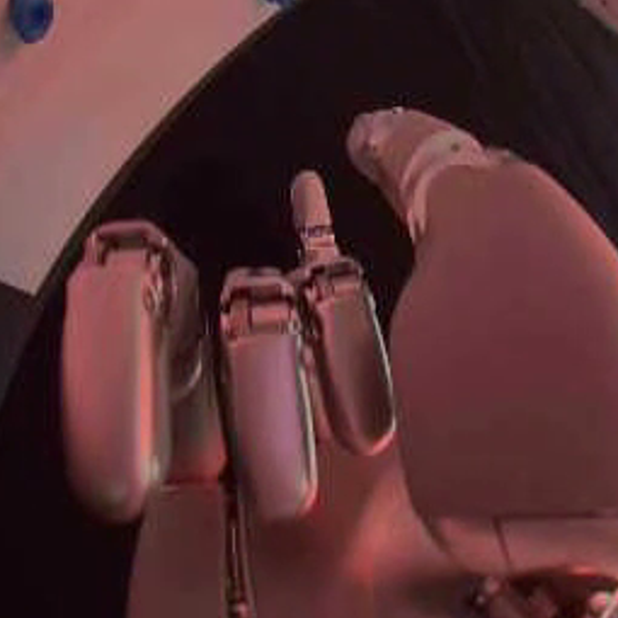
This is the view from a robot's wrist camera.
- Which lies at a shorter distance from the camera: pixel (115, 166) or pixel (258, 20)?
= pixel (115, 166)
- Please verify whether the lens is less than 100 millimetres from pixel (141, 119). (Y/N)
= N
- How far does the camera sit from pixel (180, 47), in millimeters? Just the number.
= 170
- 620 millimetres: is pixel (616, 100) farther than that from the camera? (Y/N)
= Y
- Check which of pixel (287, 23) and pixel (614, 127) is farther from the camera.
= pixel (614, 127)
